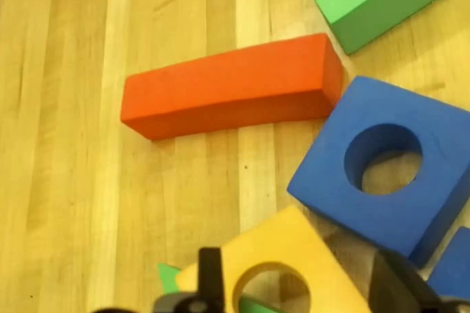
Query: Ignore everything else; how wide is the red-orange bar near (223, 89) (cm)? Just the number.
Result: 4.9
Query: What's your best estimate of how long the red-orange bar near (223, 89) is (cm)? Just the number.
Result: 15.6
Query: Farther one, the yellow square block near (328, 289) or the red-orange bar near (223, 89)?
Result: red-orange bar
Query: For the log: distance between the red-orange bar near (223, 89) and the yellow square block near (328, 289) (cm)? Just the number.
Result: 15.2
